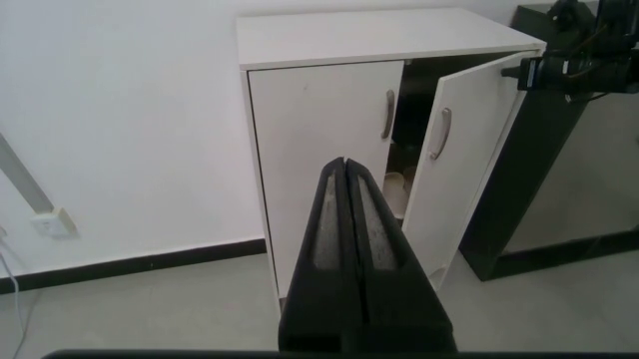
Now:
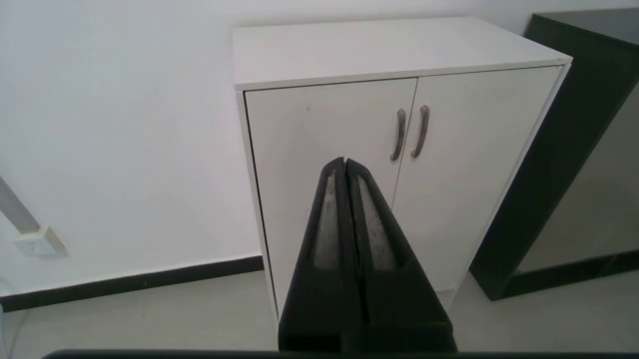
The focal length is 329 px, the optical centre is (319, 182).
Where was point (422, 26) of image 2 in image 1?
[412, 17]
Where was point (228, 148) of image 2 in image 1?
[231, 132]
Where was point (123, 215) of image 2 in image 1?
[132, 198]
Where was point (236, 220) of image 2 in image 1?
[238, 204]
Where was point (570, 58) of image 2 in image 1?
[544, 43]
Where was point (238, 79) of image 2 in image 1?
[242, 60]
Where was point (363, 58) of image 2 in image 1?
[356, 43]
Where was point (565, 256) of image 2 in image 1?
[550, 238]
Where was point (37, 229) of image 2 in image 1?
[51, 210]
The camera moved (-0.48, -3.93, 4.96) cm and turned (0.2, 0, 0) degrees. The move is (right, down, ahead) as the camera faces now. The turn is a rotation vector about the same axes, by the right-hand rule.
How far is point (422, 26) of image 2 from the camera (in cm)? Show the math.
Same point in image 1: (412, 17)
Lens distortion: small
Without the rotation = (412, 17) rotated by (-0.2, 0, 0) degrees = (412, 18)
Disparity in x = 412 − 422 = -10 px
Pixels from centre = 412 − 319 = 93 px
Depth = (focal length × move right − pixels from centre × move ahead) ÷ disparity = (329 × (-0.48) − 93 × 4.96) ÷ (-10) = (-157.92 − 461.28) ÷ (-10) = -619.2 ÷ (-10) = 61.9 cm
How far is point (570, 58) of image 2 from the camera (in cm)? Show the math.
Same point in image 1: (544, 43)
Lens distortion: small
Without the rotation = (544, 43) rotated by (-0.2, 0, 0) degrees = (544, 44)
Disparity in x = 544 − 570 = -26 px
Pixels from centre = 544 − 319 = 225 px
Depth = (focal length × move right − pixels from centre × move ahead) ÷ disparity = (329 × (-0.48) − 225 × 4.96) ÷ (-26) = (-157.92 − 1116) ÷ (-26) = -1273.92 ÷ (-26) = 49.0 cm
